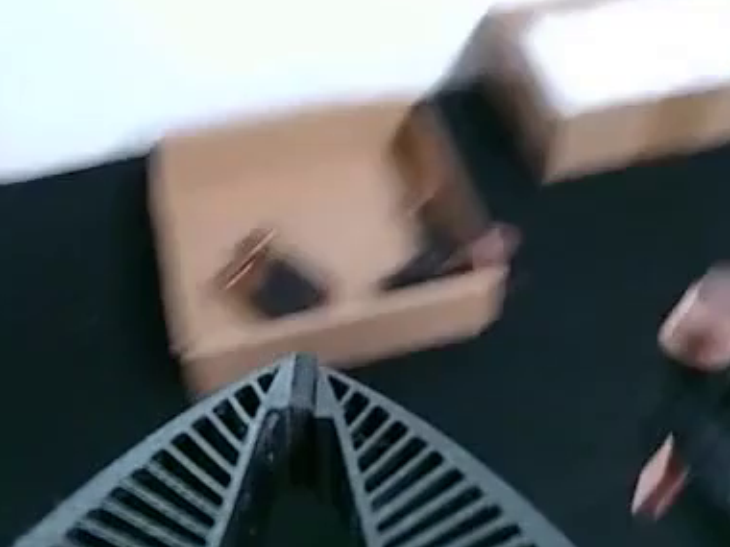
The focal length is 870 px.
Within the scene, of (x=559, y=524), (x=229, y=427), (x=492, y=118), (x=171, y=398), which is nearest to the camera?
(x=229, y=427)

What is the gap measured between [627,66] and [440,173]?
136mm

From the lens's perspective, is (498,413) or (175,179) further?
(175,179)

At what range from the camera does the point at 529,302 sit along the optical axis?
456 millimetres

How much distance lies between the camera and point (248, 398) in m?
0.122

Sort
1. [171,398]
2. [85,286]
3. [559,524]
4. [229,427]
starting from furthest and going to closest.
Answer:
[85,286] > [171,398] > [559,524] > [229,427]

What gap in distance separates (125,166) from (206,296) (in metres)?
0.134

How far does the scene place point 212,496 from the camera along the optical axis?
102mm

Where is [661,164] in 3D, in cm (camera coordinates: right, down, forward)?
(17.9, -6.6, 52.0)

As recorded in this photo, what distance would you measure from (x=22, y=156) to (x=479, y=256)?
0.937 ft

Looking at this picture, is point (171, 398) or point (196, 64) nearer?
point (171, 398)

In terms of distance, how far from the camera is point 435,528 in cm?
9.4

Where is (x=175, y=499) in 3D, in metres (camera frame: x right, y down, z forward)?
(-0.022, 0.026, 0.101)

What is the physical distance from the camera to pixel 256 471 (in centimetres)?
11.1

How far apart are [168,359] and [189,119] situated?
0.168 metres

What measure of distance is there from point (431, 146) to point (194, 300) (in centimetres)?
16.1

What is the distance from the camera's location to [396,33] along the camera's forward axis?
545 millimetres

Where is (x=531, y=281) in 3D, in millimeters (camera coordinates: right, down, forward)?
(90, 4, 465)

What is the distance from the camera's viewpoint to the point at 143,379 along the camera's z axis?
0.445m

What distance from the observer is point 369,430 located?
11.6 centimetres

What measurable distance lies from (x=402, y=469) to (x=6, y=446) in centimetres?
37.2

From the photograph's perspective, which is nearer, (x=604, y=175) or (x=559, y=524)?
(x=559, y=524)

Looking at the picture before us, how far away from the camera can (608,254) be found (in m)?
0.474
